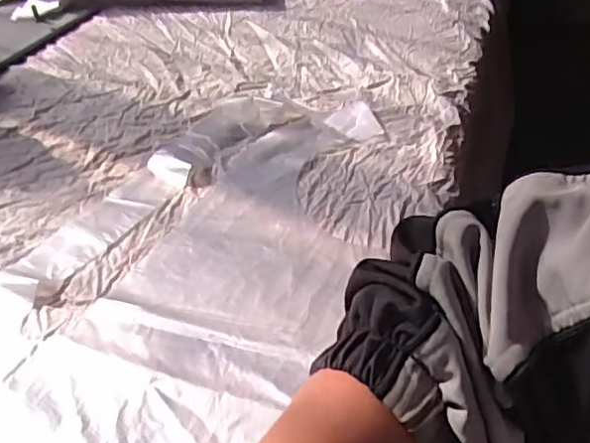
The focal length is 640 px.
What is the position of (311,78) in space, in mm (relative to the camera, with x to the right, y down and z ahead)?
(22, -180, 803)

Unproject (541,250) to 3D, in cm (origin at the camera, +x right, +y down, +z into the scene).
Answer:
(10.8, 1.3, 27.4)

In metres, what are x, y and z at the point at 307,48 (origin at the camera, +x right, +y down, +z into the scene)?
(0.019, -0.238, 0.869)

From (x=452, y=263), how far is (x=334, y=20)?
0.745 m

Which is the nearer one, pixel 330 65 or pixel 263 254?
pixel 263 254

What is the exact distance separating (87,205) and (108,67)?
29.9 cm

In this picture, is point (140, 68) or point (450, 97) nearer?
point (450, 97)

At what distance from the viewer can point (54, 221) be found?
0.602m

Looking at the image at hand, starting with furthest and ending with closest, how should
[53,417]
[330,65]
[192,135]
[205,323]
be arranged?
[330,65] → [192,135] → [205,323] → [53,417]

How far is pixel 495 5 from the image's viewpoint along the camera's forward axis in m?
1.015

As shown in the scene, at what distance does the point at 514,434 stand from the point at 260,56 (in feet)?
2.214

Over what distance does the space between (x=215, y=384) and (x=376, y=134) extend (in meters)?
0.345

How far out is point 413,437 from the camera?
0.281m

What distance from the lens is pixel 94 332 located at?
19.33 inches

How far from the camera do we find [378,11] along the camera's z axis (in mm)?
1008

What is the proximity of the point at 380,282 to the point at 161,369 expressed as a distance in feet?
0.721

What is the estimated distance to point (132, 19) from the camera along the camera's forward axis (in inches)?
38.50

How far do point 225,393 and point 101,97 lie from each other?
1.571 feet

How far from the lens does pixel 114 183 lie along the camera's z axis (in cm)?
64.1

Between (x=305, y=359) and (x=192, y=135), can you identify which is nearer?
(x=305, y=359)

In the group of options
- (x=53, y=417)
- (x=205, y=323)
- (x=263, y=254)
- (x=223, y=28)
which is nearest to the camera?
(x=53, y=417)

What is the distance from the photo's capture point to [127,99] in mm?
783

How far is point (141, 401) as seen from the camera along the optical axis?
440mm
